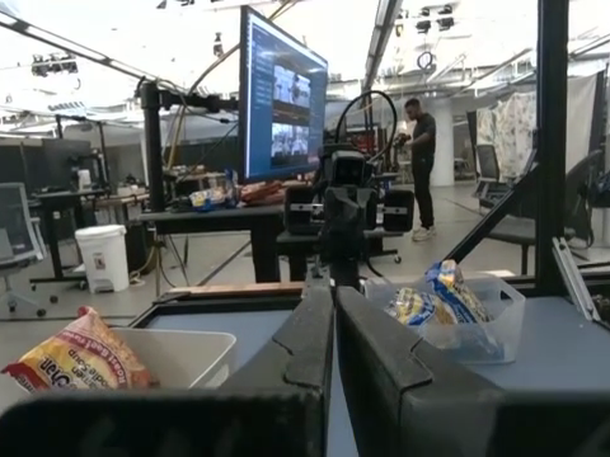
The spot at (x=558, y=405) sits 0.04 m from the camera.
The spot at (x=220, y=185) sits 1.26 m from the camera.
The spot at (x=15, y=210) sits 3.29 m from the camera.
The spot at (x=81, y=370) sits 0.41 m from the camera.
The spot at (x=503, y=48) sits 4.78 m from the camera.
